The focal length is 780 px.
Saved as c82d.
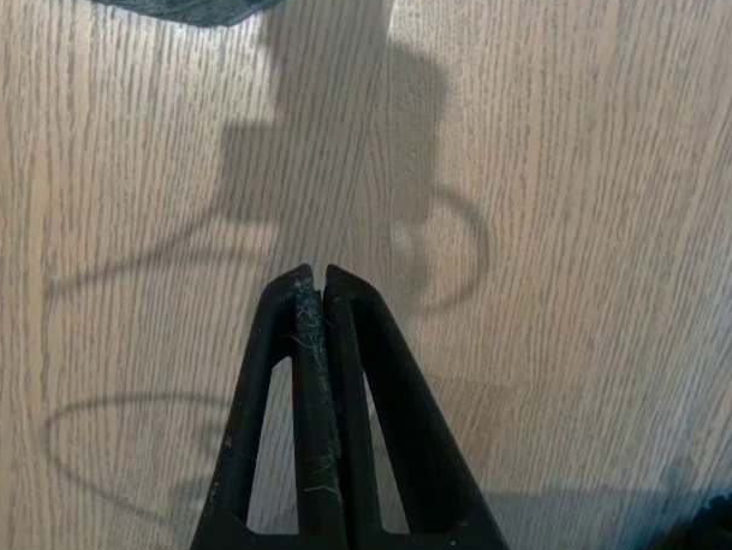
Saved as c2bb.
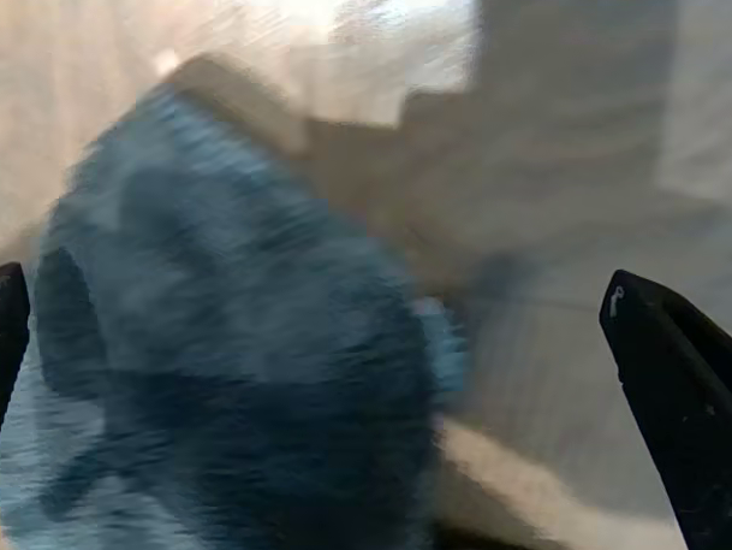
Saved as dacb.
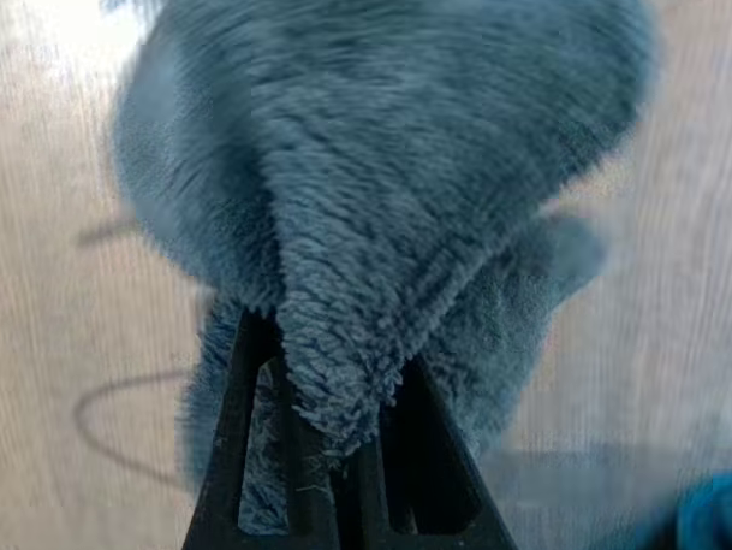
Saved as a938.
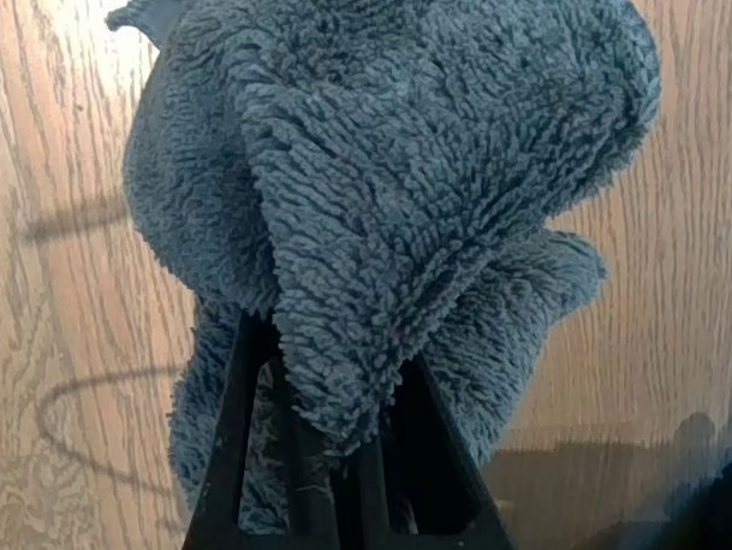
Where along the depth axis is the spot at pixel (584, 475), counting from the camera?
Close to 573mm.
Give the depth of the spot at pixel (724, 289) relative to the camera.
I'd say 532mm.
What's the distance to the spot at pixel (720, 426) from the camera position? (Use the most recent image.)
The spot at pixel (720, 426) sits about 569mm away.
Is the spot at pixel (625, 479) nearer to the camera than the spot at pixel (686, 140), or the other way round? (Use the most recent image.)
I'd say the spot at pixel (686, 140).
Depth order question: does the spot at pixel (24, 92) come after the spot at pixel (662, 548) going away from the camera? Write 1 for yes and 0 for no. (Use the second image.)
0
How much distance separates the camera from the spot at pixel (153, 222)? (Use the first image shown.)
Roughly 474mm.
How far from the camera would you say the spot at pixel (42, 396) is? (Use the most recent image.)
The depth is 501mm.
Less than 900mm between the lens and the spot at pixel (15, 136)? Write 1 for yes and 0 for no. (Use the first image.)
1
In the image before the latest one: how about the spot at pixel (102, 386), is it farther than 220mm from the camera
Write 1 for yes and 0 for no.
1
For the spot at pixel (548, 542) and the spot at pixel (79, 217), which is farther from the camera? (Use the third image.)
Looks like the spot at pixel (548, 542).
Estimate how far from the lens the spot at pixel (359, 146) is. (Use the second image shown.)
Roughly 140mm from the viewpoint.
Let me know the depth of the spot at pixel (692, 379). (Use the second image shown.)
The depth is 98mm.
